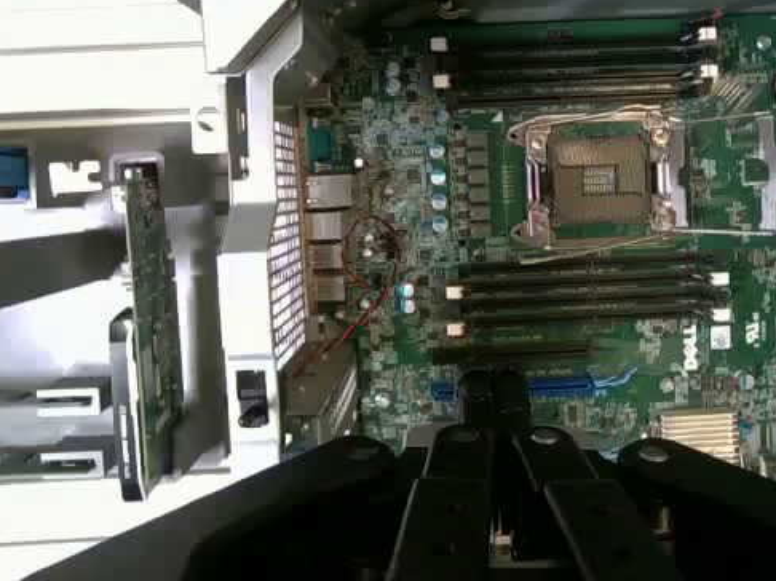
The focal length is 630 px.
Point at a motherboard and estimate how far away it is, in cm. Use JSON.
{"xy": [567, 197], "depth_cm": 35.7}
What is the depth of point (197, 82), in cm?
37.3
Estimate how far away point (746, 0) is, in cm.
33.0
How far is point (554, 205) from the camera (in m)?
0.36
